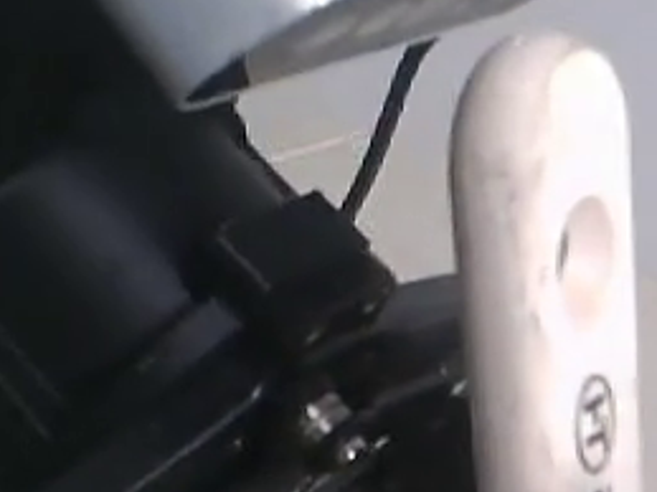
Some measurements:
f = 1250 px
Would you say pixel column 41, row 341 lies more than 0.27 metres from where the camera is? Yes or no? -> no
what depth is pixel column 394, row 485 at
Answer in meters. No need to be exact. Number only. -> 0.19
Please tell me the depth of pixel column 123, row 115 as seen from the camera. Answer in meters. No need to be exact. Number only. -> 0.18
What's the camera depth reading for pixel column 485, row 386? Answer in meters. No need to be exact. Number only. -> 0.13
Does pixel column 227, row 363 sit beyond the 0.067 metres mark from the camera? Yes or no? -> yes
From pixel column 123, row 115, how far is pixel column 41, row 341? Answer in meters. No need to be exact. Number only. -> 0.03
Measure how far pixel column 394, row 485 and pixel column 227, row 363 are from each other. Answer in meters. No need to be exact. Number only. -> 0.04
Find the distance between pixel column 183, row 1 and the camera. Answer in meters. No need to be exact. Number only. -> 0.13
